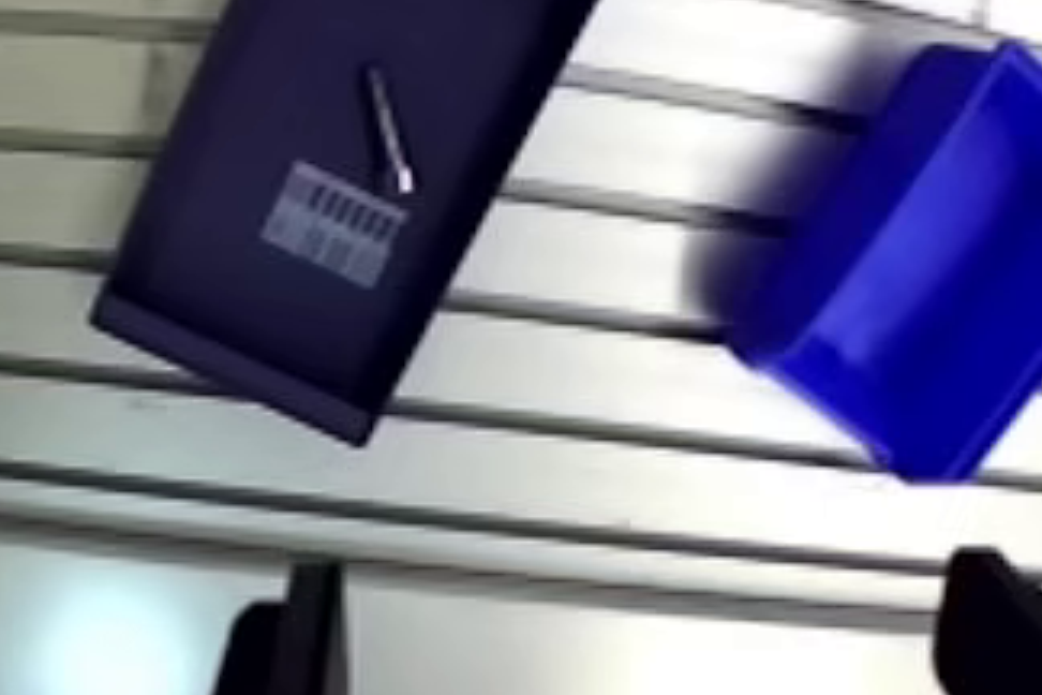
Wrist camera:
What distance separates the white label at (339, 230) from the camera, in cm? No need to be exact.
About 50 cm
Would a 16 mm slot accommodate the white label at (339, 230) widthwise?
No
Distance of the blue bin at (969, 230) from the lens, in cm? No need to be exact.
About 51 cm
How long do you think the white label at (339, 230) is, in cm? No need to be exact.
About 5 cm
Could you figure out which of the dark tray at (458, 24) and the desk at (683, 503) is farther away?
The desk
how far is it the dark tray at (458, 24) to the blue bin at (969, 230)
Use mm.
About 243 mm
